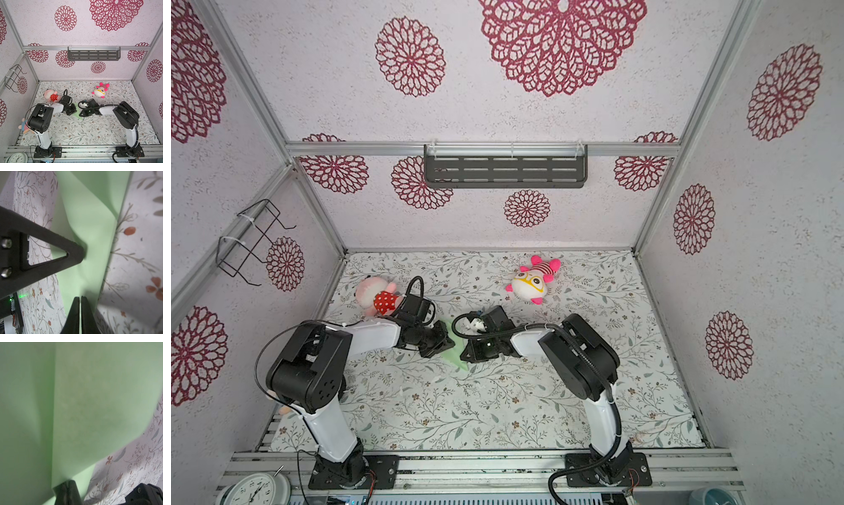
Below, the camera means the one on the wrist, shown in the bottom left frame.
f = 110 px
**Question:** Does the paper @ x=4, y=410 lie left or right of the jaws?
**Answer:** left

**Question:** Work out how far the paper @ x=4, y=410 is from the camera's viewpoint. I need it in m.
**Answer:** around 0.052 m

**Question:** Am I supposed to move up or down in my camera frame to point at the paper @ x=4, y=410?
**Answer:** up

